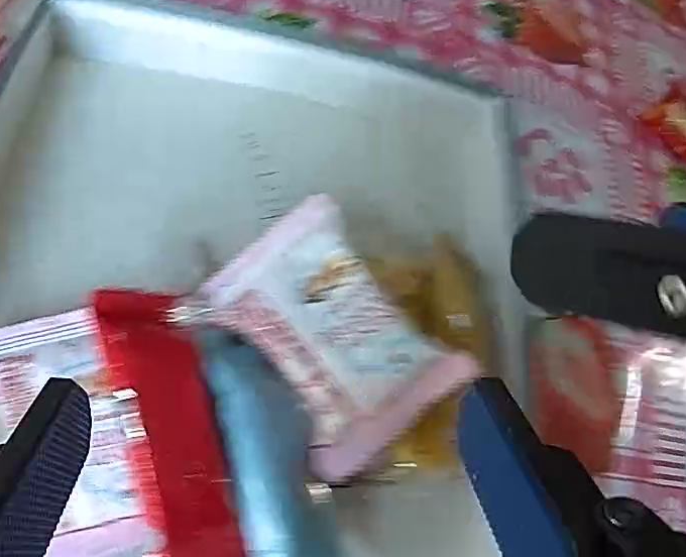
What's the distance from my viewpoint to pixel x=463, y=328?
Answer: 21.2 cm or so.
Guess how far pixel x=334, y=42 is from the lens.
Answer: Estimated at 24.8 cm.
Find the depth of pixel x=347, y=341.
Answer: Pixel x=347, y=341 sits about 18.4 cm away.
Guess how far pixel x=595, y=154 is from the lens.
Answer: Looks like 31.8 cm.
